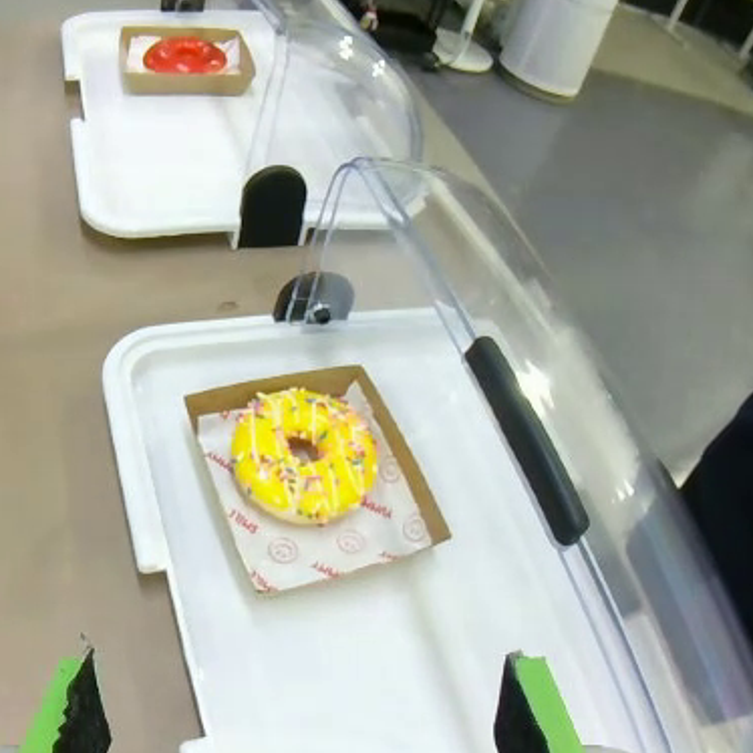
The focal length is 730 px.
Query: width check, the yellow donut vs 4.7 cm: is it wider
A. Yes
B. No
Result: A. Yes
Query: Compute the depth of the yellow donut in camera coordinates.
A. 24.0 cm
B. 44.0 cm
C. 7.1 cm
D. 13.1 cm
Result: B. 44.0 cm
